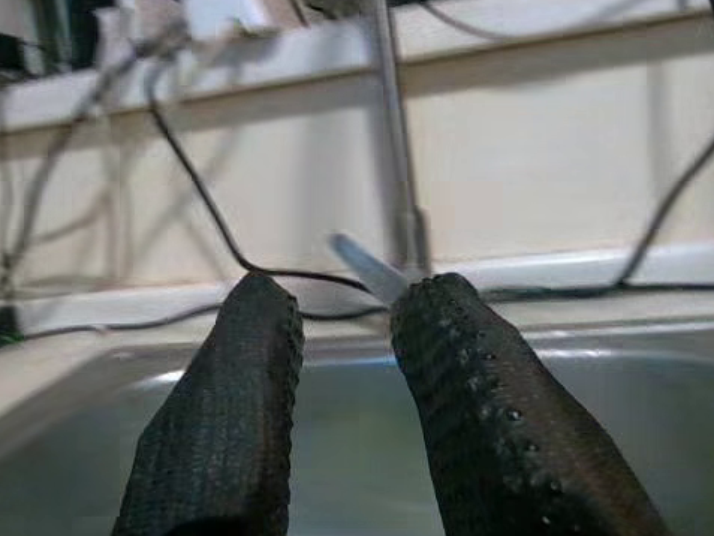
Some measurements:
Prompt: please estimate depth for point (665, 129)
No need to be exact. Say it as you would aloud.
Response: four hundred forty-six millimetres

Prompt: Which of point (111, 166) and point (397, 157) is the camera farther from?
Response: point (111, 166)

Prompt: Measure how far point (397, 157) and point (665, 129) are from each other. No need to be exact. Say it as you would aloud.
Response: one hundred ninety-seven millimetres

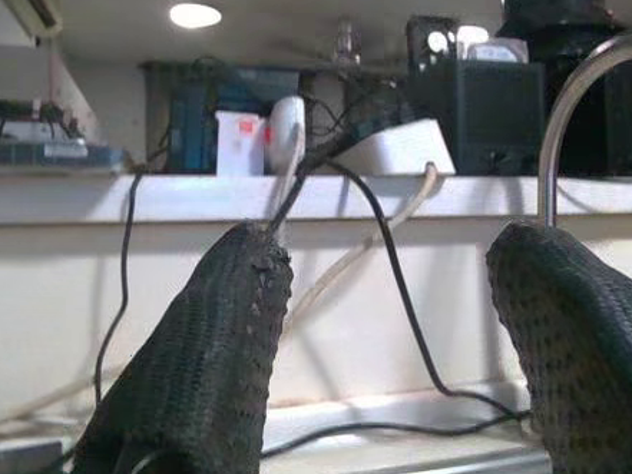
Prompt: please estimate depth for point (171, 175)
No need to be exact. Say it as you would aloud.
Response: four hundred seventy millimetres

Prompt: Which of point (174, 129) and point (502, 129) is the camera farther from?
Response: point (502, 129)

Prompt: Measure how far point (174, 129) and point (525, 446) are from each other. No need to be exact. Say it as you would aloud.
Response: four hundred eighteen millimetres

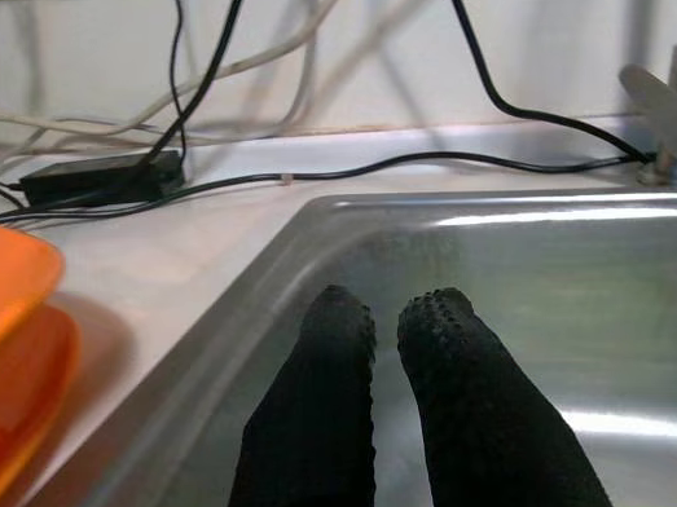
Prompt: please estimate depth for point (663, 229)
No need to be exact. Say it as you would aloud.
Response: three hundred fifteen millimetres

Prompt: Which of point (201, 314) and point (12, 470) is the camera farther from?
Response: point (201, 314)

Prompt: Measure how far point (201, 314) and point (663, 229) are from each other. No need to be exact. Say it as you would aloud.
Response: two hundred eighty-one millimetres

